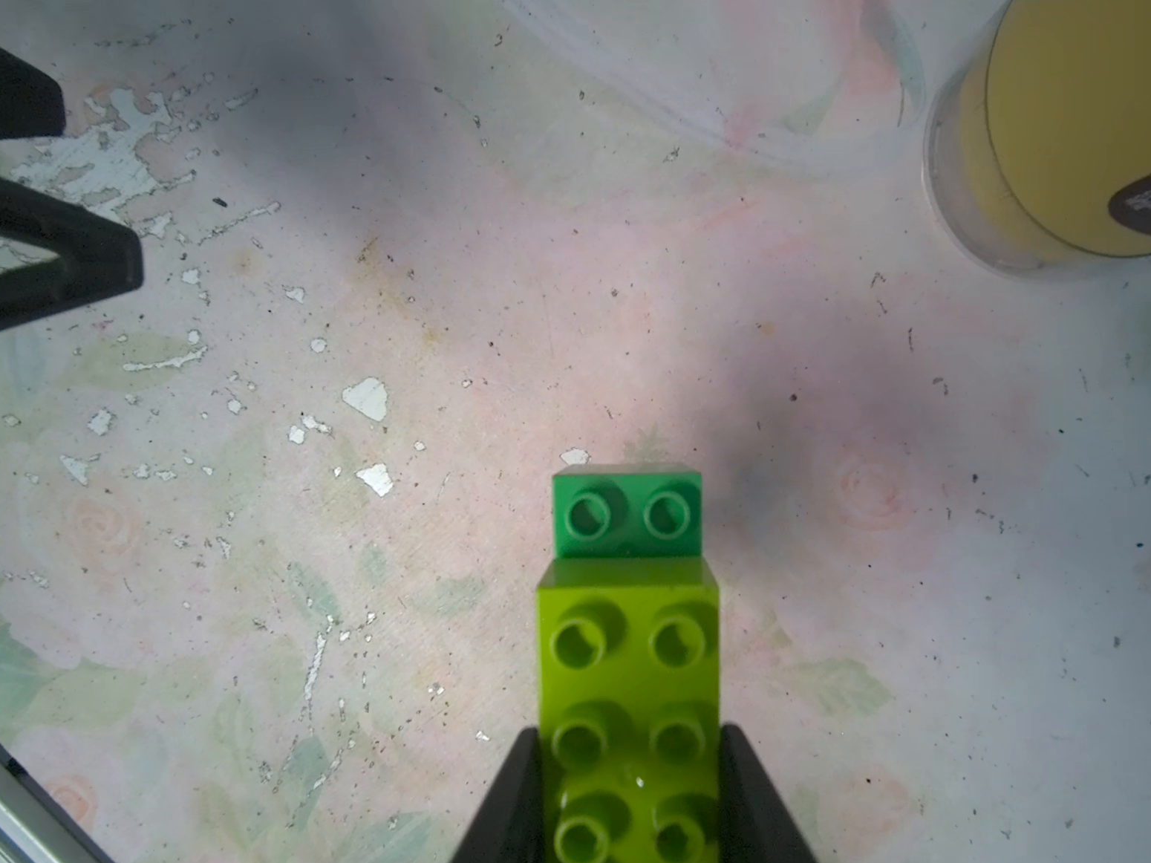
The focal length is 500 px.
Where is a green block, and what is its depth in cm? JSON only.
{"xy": [629, 617], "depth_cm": 8.4}
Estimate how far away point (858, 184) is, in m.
0.236
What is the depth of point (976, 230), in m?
0.216
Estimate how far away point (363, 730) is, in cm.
24.9
